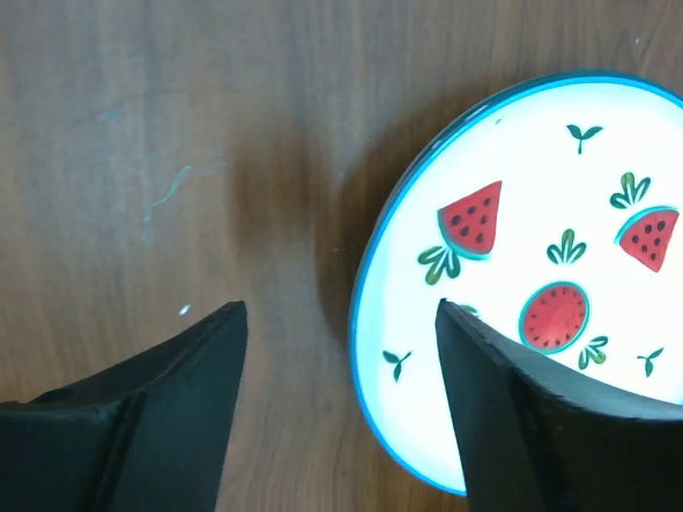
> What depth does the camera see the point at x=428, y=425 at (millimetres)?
218 mm.
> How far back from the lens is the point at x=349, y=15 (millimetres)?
190 mm.
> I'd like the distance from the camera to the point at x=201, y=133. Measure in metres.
0.193 m.
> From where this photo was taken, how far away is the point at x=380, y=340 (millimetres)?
200 mm.
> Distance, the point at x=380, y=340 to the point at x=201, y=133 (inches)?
4.6 in.
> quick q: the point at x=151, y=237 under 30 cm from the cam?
Yes.
